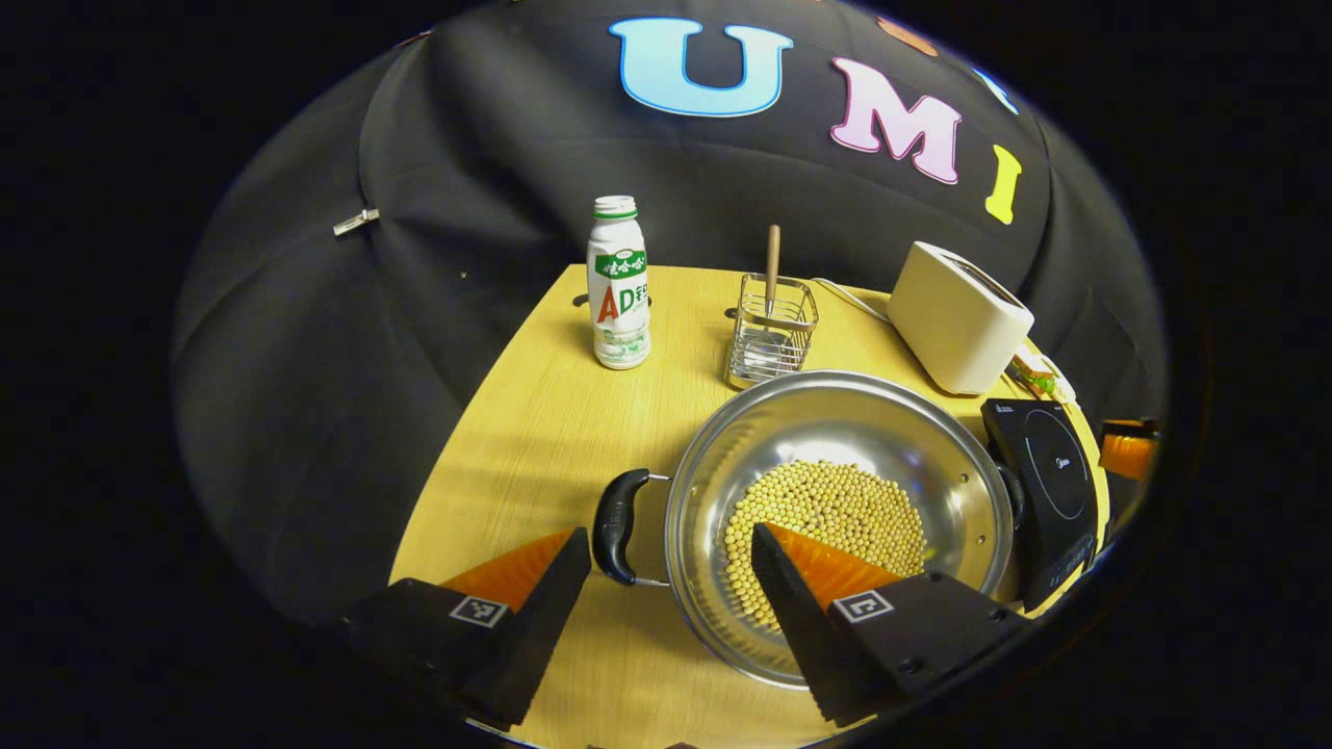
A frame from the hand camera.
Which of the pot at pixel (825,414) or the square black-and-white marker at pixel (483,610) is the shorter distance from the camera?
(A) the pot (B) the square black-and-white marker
B

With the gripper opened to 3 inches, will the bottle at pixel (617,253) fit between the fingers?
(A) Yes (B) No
A

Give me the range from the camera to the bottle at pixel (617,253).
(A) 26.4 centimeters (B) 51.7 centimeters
A

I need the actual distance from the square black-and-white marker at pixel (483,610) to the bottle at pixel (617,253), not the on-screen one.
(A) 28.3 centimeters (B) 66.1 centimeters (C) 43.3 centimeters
A

